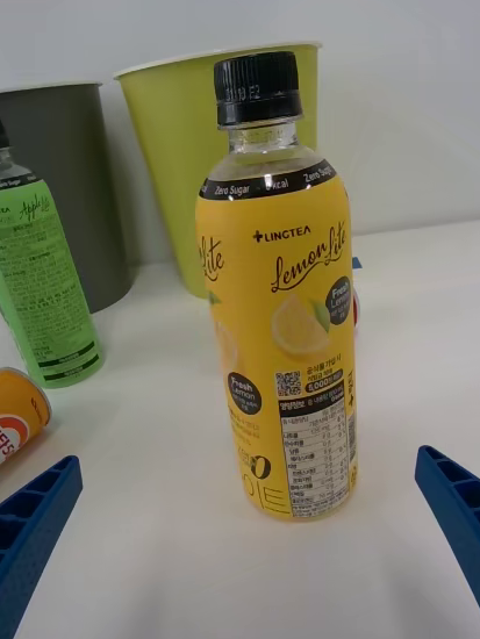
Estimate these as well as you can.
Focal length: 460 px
In this image, the spot at (437, 135) is behind the yellow bottle at (281, 309) by roughly 405 mm.
Of the spot at (475, 255) and the spot at (276, 616), the camera is closer to the spot at (276, 616).
Looking through the camera, the spot at (44, 416) is about 319 mm away.
For the spot at (465, 464) versus the spot at (191, 338), the deeper object is the spot at (191, 338).
Going straight from the spot at (276, 616) to the yellow bottle at (281, 309) covers 133 mm.
The camera is separated from the spot at (163, 182) by 466 mm.
